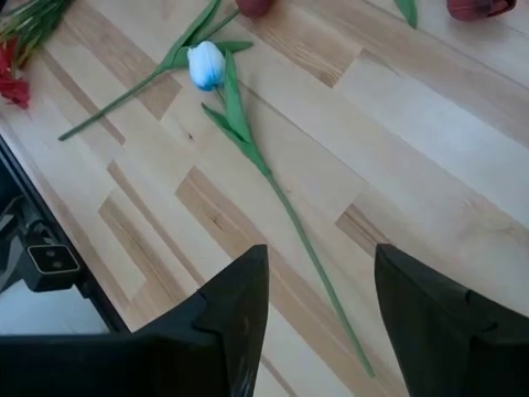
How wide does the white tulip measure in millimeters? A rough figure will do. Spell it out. thirty-five millimetres
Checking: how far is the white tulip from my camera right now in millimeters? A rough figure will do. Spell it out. three hundred thirty-nine millimetres
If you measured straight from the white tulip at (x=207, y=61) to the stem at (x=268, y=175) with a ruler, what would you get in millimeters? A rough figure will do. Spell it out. one hundred twenty-five millimetres
